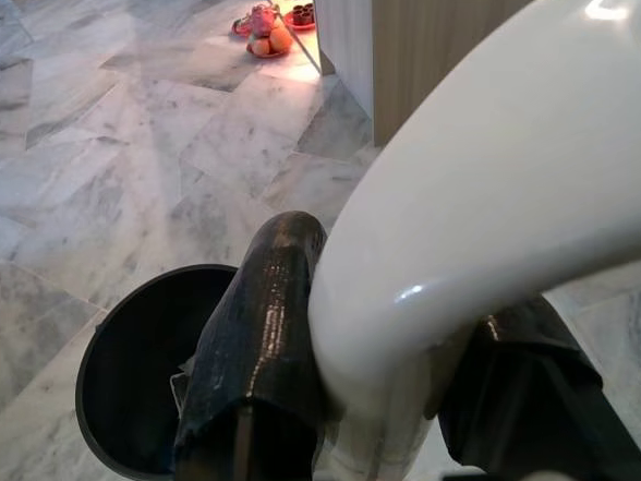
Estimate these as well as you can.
**Camera-to-spot at (x=459, y=284) range? Tell me briefly.**
Somewhere near 0.2 ft.

**what depth is the spot at (x=259, y=141) at
Tell me briefly.**
Estimated at 4.0 ft.

**Say which is more distant from the camera: the spot at (x=603, y=338) or the spot at (x=193, y=151). Answer in a sentence.**
The spot at (x=193, y=151) is further.

